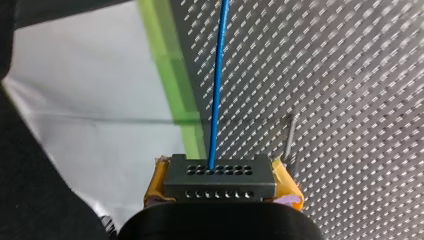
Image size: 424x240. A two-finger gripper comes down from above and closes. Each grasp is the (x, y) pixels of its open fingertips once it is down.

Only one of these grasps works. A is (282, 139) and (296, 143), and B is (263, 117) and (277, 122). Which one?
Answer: A

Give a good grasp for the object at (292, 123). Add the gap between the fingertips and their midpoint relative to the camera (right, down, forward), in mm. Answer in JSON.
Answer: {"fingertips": [[280, 139], [299, 143]], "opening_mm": 30, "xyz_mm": [119, 20, 468]}

